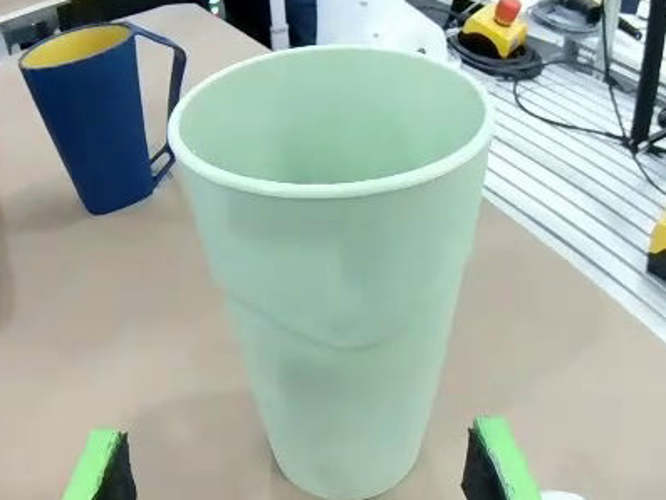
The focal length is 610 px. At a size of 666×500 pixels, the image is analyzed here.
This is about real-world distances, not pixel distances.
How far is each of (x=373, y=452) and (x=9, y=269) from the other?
0.282 m

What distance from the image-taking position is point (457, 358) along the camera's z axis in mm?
293

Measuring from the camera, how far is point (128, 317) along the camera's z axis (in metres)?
0.324

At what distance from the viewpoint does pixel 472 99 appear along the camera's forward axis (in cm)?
16.6

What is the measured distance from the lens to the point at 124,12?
1544mm

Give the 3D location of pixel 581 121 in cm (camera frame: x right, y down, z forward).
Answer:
(33.3, -17.3, 75.9)

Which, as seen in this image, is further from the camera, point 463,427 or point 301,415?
point 463,427

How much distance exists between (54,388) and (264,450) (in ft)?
0.389

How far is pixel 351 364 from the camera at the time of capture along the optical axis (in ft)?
0.552

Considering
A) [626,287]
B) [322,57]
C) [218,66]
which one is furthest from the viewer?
[218,66]

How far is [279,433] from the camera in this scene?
21.6 centimetres

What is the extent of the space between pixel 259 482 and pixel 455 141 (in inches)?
6.36

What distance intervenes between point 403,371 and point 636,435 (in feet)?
0.485

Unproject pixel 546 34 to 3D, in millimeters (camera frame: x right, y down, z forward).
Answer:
(353, -355, 920)

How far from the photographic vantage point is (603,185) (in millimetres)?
645

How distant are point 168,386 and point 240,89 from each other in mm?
164

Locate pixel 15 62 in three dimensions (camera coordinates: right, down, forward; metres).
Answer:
(-0.405, -0.246, 0.686)

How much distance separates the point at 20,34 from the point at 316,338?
8.335 feet

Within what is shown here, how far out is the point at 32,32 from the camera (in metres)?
2.196

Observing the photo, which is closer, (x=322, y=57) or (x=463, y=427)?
(x=322, y=57)

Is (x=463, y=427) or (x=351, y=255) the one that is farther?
(x=463, y=427)

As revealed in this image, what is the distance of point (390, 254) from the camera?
5.55 inches

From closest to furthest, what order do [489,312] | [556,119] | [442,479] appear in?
[442,479]
[489,312]
[556,119]
